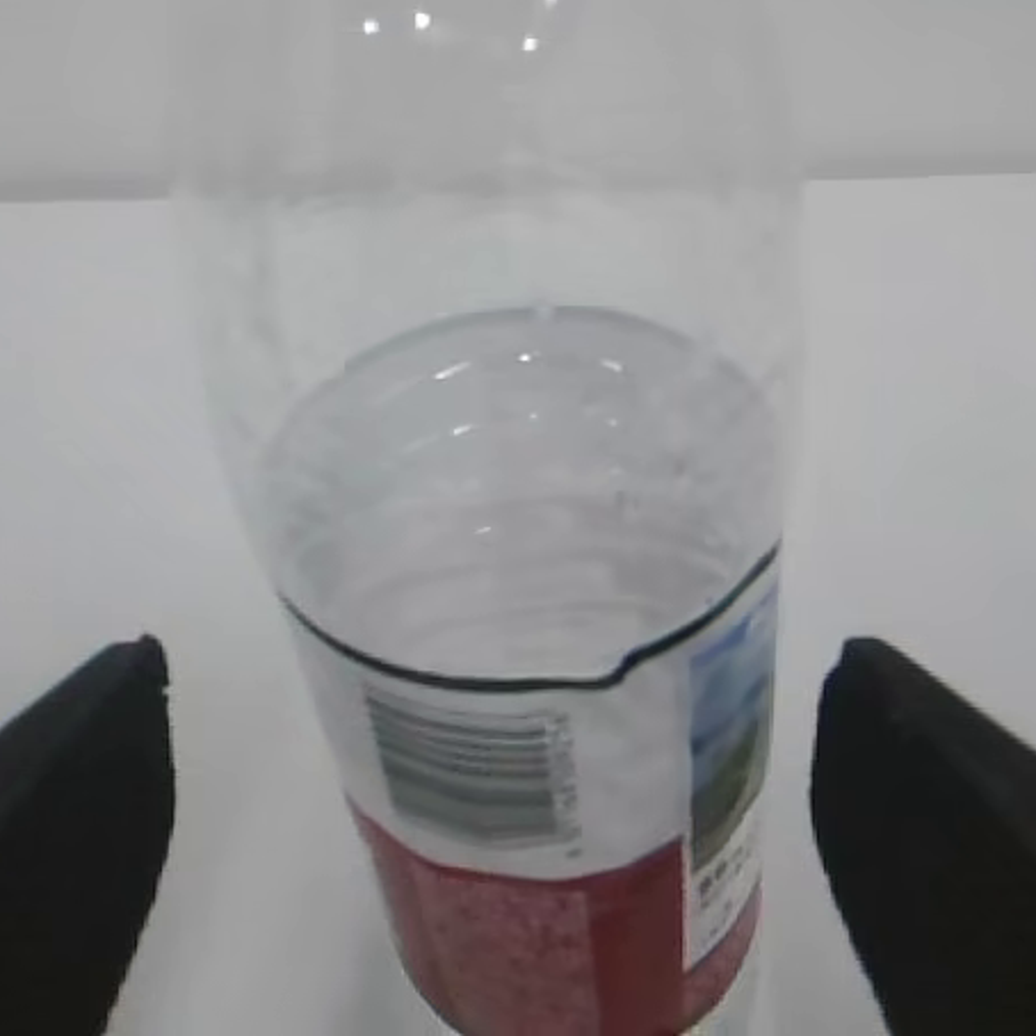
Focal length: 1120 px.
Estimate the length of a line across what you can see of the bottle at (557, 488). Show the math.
True span ≈ 15.0 cm
Endpoints: (233, 488), (783, 488)
Span in the image = 783 − 233 = 550 px
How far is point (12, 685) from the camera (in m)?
0.268
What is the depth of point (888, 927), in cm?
9.7
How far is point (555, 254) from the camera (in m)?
0.390
